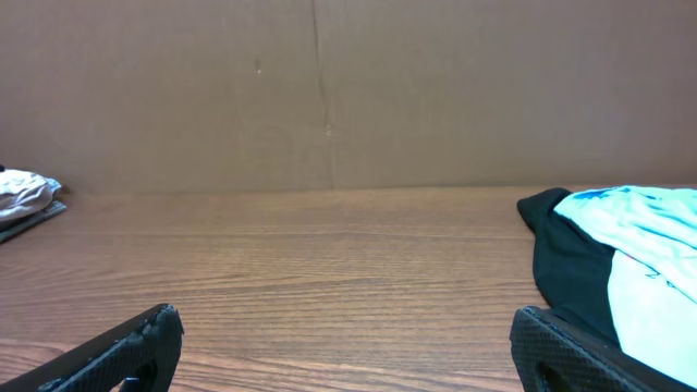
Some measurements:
Does the T-shirt at column 655, row 250 show up to the right of the hand in the frame? Yes.
How do I get the T-shirt at column 655, row 250 to the location of the black garment at column 566, row 267? Answer in camera directions: left/right, up/down, forward/back. Answer in mm. Use signs: + is left and down and forward. 93, 18, 3
